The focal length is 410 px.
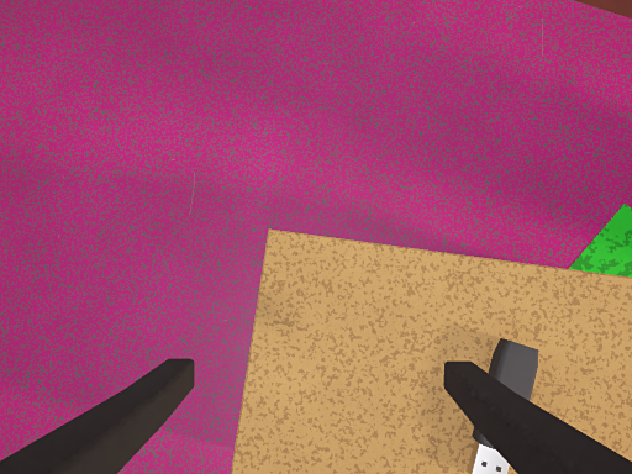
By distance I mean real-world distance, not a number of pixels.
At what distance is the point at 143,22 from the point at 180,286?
6.51 inches

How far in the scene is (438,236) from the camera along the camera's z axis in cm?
23.1

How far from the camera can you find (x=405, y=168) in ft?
0.776

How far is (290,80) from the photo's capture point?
245mm

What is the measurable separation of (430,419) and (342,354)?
0.041 metres

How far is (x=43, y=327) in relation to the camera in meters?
0.227

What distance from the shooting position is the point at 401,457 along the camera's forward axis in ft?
0.502

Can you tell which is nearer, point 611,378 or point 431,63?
point 611,378

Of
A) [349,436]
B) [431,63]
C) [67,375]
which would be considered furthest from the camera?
[431,63]

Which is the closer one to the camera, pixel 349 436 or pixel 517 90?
pixel 349 436

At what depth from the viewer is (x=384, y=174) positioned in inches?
9.30

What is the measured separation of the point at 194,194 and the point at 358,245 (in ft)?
0.385

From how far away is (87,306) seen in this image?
22.9cm

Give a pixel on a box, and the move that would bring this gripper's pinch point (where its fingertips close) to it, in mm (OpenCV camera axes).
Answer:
[390, 346], offset (28, -3, 25)

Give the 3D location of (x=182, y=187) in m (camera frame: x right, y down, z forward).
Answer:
(-0.078, -0.029, 0.237)

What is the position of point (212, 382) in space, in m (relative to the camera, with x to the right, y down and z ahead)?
(-0.056, 0.079, 0.222)

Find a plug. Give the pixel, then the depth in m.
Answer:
(517, 377), 0.147 m

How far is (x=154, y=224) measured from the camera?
0.234 metres

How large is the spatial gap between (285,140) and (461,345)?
0.487ft
